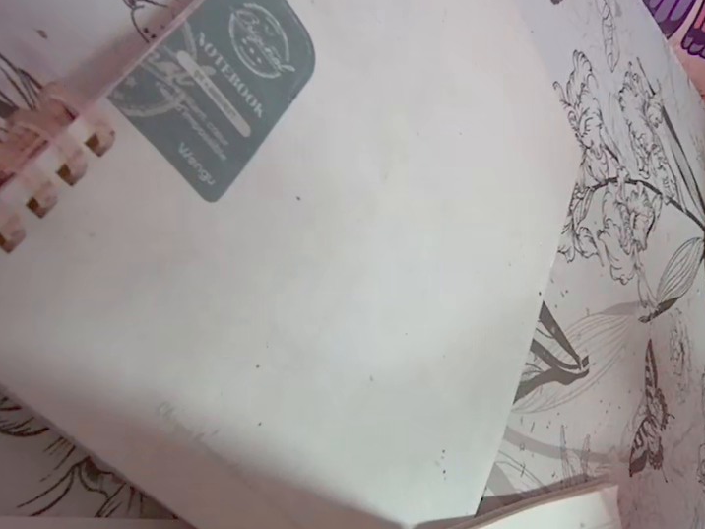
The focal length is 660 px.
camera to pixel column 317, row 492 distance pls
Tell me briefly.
19.3 centimeters.
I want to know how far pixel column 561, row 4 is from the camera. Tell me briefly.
About 36.6 centimeters from the camera.
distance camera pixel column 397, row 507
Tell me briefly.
It's about 21.4 centimeters away.
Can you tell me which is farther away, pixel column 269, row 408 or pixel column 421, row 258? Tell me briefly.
I'd go with pixel column 421, row 258.
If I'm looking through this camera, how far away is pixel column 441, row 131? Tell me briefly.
Roughly 25.7 centimeters.
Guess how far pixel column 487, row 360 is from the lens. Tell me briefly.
I'd estimate 26.0 centimeters.
